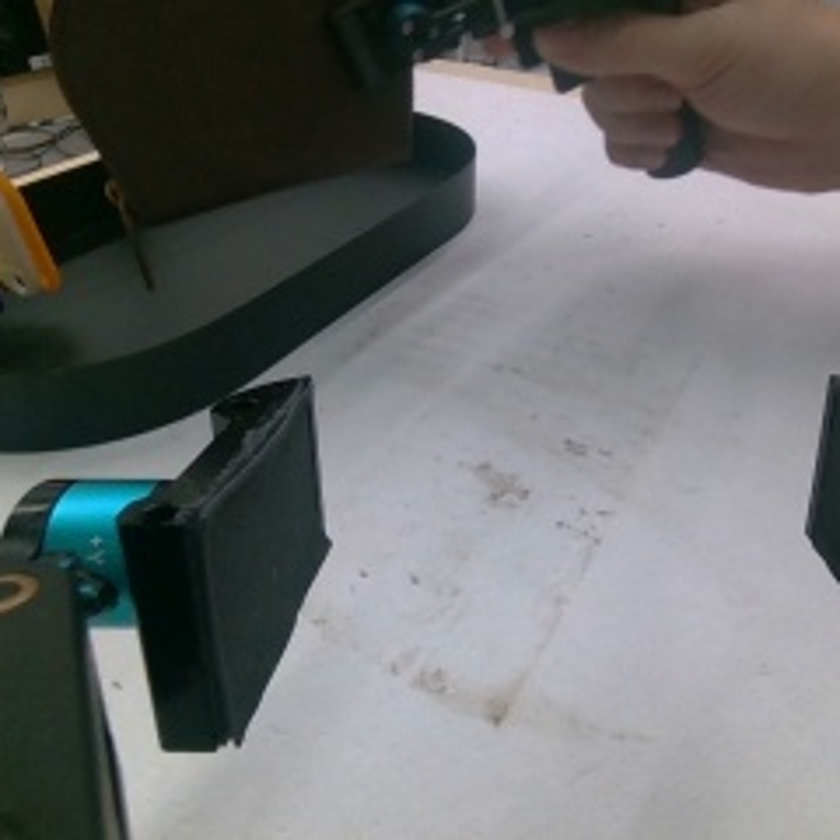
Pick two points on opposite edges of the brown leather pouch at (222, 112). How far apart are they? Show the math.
Real size: about 10.9 cm
Opposite edges: (75, 112), (411, 112)
Size in pixels = 411 - 75 = 336 px
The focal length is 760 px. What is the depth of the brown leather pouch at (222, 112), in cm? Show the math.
Distance from the camera = focal length * real size / size in pixels = 760 * 10.9 / 336 = 24.7 cm
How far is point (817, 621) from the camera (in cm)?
19.9
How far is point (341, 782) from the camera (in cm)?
16.2
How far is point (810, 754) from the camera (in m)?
0.170
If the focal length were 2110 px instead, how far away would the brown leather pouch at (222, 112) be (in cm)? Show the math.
Distance from the camera = focal length * real size / size in pixels = 2110 * 10.9 / 336 = 68.4 cm
